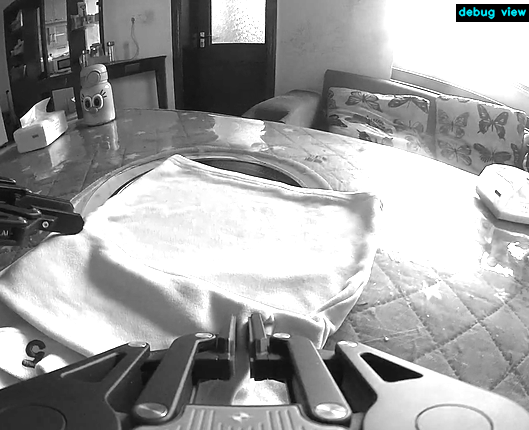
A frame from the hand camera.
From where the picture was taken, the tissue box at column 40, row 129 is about 0.495 m away.
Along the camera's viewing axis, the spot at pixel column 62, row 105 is 3.046 m out.
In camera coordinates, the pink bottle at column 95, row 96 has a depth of 0.600 m.
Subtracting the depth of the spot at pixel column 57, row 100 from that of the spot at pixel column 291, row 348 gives -2.816 m.
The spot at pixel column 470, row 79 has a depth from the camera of 1.879 m.
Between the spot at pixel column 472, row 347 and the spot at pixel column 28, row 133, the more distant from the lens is the spot at pixel column 28, row 133.
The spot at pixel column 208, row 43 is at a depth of 2.250 m.
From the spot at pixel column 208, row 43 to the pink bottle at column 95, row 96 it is 2.025 m.
